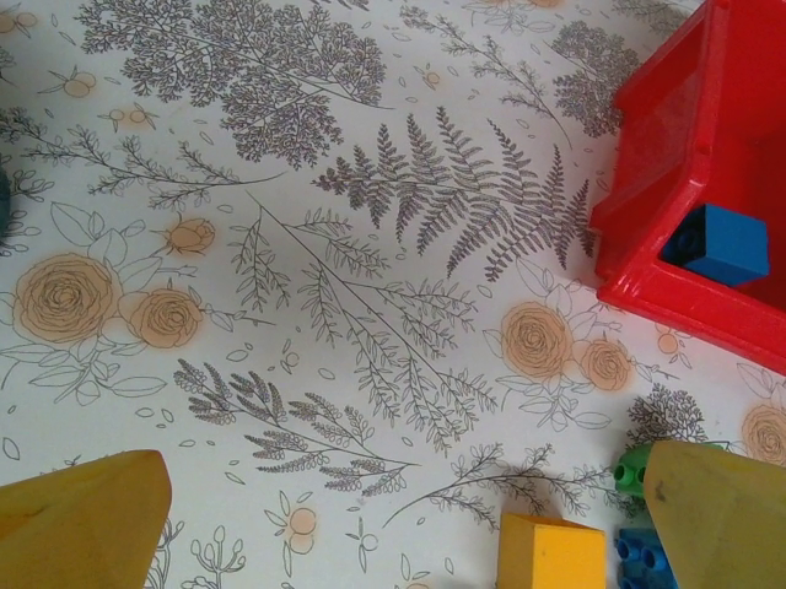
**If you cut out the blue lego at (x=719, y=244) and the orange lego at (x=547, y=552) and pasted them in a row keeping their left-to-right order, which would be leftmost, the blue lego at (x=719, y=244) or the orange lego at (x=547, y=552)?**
The orange lego.

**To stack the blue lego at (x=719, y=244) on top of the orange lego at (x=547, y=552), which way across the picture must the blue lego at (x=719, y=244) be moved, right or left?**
Left.

